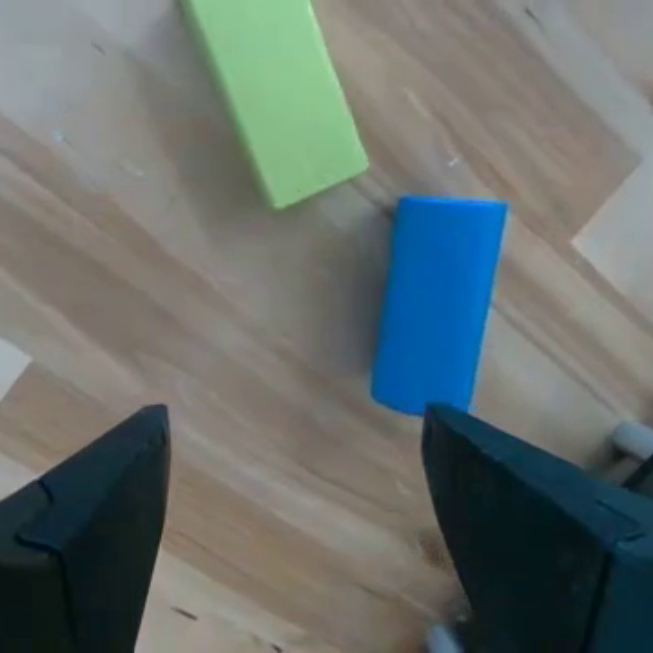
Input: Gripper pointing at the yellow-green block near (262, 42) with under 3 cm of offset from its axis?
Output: no
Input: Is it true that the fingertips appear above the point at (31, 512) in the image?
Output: yes
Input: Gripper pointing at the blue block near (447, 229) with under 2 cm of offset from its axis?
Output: no
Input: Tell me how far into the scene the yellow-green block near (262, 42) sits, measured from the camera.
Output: ~14.5 cm
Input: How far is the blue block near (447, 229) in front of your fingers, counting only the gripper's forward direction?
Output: ~6.1 cm
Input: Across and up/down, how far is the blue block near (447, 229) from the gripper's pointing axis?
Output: 4.3 cm to the right, 2.5 cm up
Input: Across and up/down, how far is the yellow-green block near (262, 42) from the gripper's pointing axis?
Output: 0.7 cm to the left, 7.1 cm up
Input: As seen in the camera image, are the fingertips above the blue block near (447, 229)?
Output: no
